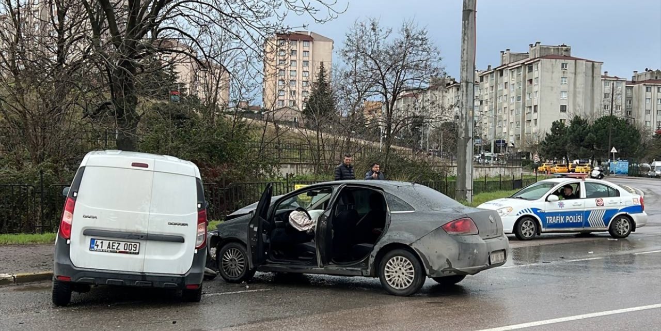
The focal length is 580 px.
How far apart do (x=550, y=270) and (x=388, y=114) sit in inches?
607

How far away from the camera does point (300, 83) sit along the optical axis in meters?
35.3

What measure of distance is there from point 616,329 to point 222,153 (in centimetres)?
1335

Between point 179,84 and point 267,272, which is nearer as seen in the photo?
point 267,272

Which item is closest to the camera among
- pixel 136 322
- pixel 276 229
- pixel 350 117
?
pixel 136 322

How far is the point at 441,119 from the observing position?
25.2 metres

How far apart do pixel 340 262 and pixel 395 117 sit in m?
17.9

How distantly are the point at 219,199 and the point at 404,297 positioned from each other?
9813 millimetres

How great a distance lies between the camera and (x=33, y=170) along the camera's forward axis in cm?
1396

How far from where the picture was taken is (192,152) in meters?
17.0

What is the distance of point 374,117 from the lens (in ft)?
86.2

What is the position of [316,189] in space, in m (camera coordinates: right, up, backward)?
(-0.20, -0.35, -8.39)

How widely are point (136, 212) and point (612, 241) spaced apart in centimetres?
1214

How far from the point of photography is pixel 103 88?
13570 millimetres

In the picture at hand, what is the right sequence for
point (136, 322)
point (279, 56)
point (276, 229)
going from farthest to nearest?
point (279, 56) → point (276, 229) → point (136, 322)

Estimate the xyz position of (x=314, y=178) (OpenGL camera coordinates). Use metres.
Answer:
(-0.59, -0.46, -21.14)

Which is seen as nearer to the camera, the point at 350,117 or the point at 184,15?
the point at 184,15

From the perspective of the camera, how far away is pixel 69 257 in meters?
6.47

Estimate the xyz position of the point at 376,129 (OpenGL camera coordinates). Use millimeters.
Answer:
(2045, 1611, -25828)

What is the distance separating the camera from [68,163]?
15.0 m

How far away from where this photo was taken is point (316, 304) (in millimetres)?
7176

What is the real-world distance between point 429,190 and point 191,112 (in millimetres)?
11576
